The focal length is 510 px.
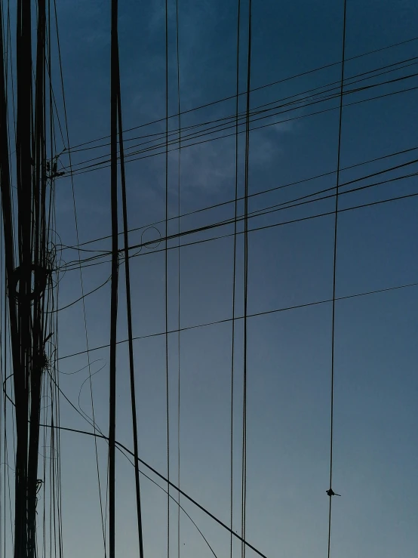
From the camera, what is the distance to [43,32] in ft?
14.4

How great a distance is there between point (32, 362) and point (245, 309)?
1.97 meters

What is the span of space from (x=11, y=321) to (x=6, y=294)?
0.97 meters

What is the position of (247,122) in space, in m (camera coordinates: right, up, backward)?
(0.38, 1.52, -4.99)

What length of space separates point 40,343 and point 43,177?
1443 mm

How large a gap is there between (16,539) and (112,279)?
212cm

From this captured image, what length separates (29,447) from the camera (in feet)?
13.1

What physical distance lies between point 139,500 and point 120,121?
8.75 feet

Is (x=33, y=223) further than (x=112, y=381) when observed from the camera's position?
Yes

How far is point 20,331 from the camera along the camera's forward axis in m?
4.07

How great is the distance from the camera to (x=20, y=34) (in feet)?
13.5

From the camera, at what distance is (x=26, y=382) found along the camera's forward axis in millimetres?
4031

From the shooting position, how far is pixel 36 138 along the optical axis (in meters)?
4.28

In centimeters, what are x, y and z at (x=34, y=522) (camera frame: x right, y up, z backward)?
(-138, -191, -403)

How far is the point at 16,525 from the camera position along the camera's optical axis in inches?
153

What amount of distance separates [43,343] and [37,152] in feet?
5.31

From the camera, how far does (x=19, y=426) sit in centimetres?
374

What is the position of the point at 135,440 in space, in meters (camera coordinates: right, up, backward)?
(-0.52, -1.13, -3.60)

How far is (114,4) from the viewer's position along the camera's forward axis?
3.55 m

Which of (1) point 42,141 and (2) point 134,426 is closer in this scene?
(2) point 134,426

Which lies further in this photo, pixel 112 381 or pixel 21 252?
pixel 21 252
